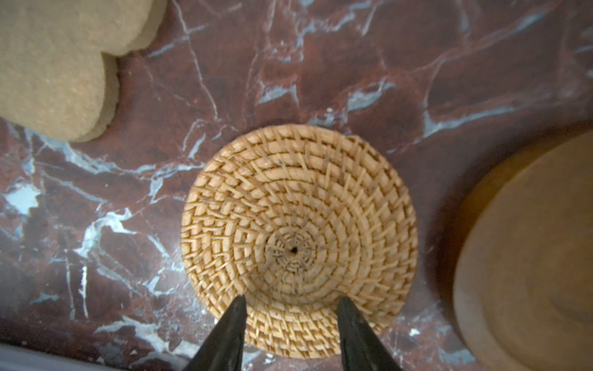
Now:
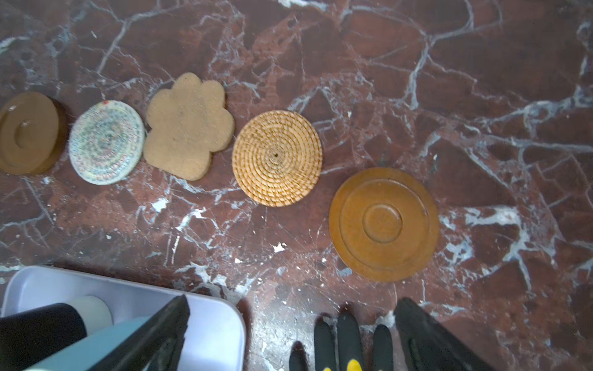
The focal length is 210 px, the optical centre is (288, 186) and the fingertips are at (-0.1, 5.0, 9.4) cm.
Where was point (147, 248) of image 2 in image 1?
[28, 286]
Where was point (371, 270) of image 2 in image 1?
out of view
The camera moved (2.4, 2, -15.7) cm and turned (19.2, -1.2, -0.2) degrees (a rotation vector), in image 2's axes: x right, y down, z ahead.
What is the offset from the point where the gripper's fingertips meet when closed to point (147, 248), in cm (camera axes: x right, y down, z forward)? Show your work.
In image 1: (28, 286)
Lens distortion: small
Corrected for the turn = (28, 286) rotated by (-19.2, 1.2, 0.2) degrees = (-27, 387)
Disparity in x = -27 − 147 = -174 px
Pixels from centre = -27 − 288 = -315 px
Depth = (focal length × move right − pixels from centre × move ahead) ÷ disparity = (210 × 2.4 − (-315) × (-15.7)) ÷ (-174) = (504 − 4945.5) ÷ (-174) = -4441.5 ÷ (-174) = 25.5 cm
Right of the camera ≈ -17.2 cm
Down from the camera ≈ 7.0 cm
Offset = (right, down, depth) − fingertips = (-17.2, 7.0, 25.5) − (-0.1, 5.0, 9.4) = (-17.1, 2.0, 16.1) cm
Would closing now pinch that exact spot? no
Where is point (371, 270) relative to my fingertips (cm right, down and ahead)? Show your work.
In image 1: out of view, so can't triangulate
Depth ≈ 21.4 cm
Right of the camera ≈ 8.5 cm
Down from the camera ≈ 8.0 cm
Offset = (right, down, depth) − fingertips = (8.5, 8.0, 21.4) − (-0.1, 5.0, 9.4) = (8.6, 3.0, 12.0) cm
Would closing now pinch that exact spot? no
